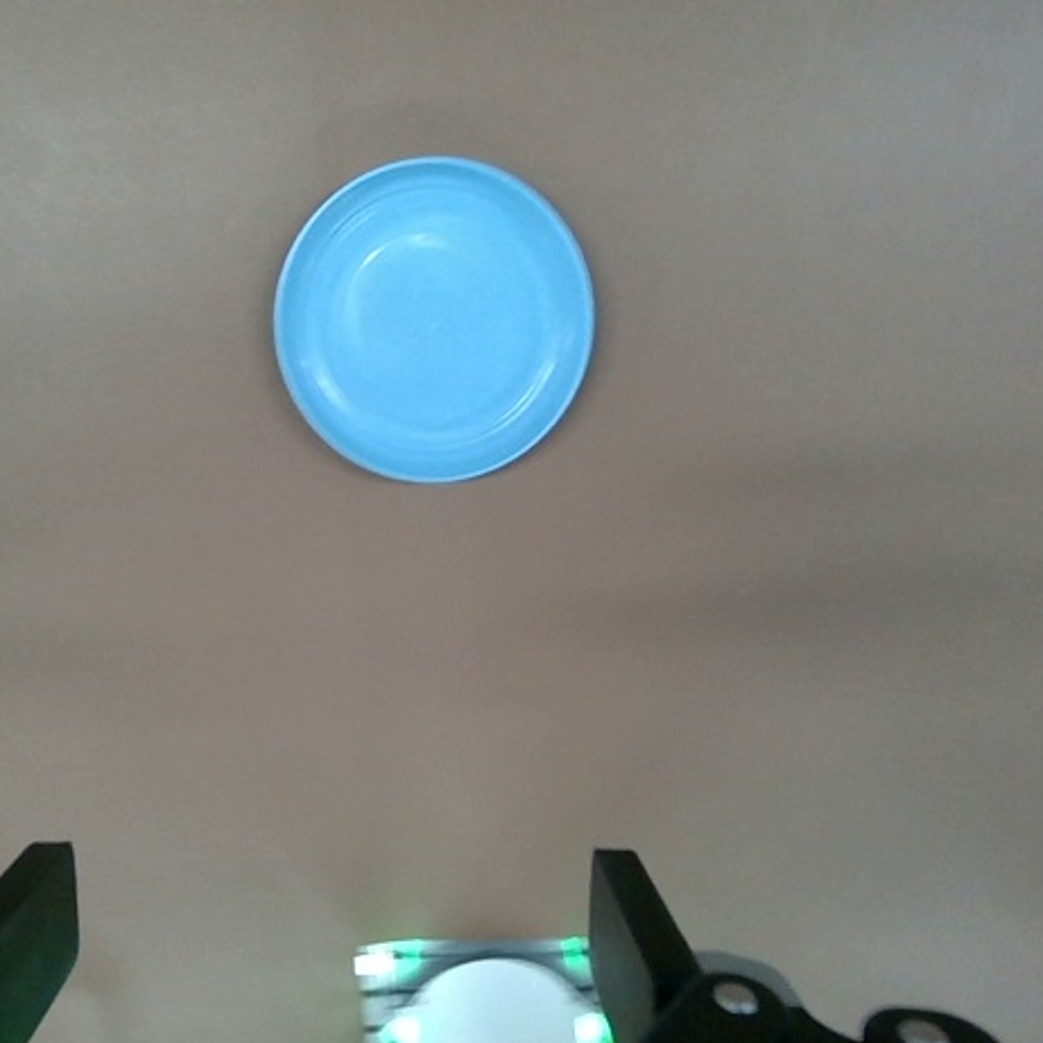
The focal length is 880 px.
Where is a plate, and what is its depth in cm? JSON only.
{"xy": [435, 295], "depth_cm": 56.4}
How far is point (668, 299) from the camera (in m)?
0.56
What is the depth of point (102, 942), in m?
0.74
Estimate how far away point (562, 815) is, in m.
0.68
